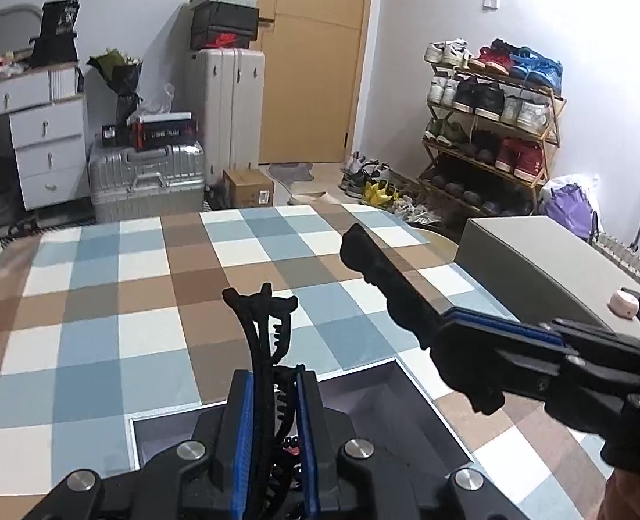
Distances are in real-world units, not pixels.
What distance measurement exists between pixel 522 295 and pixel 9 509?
65.0cm

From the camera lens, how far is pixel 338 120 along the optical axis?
240.9 cm

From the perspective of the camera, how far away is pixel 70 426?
7.96 inches

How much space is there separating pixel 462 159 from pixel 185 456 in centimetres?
191.4

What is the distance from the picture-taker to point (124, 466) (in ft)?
0.62

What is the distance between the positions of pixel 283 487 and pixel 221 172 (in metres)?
1.66

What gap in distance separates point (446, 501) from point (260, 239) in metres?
0.46

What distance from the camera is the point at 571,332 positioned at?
13.3 centimetres

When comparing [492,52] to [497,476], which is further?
[492,52]

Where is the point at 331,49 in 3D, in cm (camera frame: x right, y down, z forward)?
(11.4, -140.0, 209.2)

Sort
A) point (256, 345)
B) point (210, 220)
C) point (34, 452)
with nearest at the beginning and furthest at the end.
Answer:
1. point (256, 345)
2. point (34, 452)
3. point (210, 220)

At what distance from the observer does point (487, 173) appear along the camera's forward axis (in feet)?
5.22

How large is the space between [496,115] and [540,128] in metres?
0.21

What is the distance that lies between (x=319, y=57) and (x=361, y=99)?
17.62 inches

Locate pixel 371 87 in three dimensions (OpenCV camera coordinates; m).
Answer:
(0.396, -1.229, 2.334)

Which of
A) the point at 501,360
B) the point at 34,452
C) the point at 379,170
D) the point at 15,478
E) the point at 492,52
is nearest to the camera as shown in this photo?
the point at 501,360

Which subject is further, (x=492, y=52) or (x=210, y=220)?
(x=492, y=52)

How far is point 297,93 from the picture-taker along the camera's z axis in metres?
2.16

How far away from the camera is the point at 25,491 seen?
14.3 cm

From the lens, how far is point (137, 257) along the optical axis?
415mm

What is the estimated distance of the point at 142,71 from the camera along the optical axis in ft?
5.20

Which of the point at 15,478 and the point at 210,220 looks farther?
the point at 210,220

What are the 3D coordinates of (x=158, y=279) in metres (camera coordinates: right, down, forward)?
(-0.185, 0.020, 0.384)
